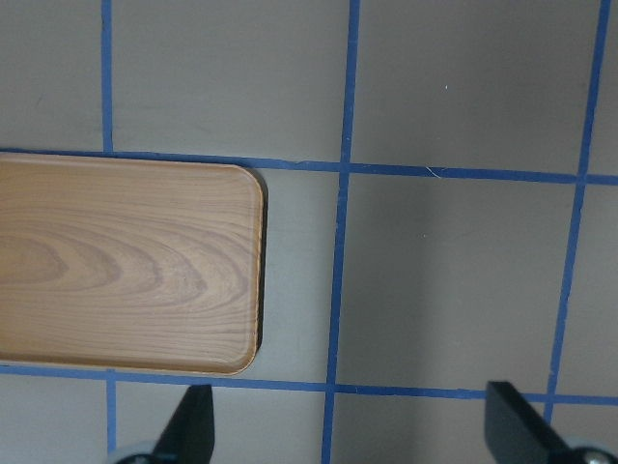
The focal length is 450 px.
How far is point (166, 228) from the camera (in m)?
0.474
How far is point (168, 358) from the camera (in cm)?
49.3
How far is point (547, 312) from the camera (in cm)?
48.3
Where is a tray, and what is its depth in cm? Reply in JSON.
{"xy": [131, 256], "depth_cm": 47.9}
